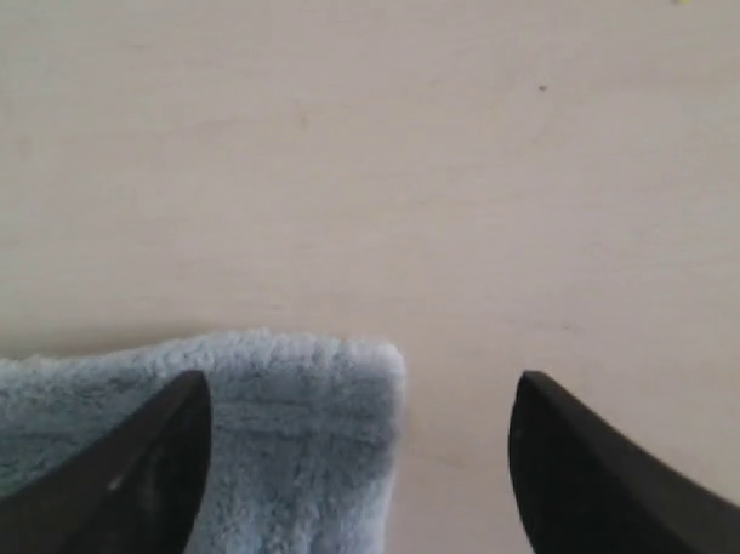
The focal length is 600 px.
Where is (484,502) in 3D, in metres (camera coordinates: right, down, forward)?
(0.026, 0.052, 0.141)

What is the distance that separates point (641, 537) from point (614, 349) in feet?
0.253

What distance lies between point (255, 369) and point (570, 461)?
7.4cm

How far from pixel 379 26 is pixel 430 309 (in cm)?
7.2

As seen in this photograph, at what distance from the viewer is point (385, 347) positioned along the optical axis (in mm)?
142

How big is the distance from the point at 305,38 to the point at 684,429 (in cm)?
13.0

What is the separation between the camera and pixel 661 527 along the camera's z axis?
0.226 ft

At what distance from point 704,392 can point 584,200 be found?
0.170 ft

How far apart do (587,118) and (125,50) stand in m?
0.116

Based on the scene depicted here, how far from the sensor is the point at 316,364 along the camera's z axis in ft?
0.456

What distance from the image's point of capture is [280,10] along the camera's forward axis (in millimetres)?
148

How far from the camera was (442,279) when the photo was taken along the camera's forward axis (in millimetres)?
144

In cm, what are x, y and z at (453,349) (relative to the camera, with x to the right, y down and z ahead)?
(2.0, 1.7, 14.3)

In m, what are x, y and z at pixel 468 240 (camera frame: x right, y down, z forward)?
(0.024, -0.009, 0.144)

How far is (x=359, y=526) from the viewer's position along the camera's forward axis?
140mm

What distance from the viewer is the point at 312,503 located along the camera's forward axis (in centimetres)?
13.9

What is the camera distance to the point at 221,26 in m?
0.149

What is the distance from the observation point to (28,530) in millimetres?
66
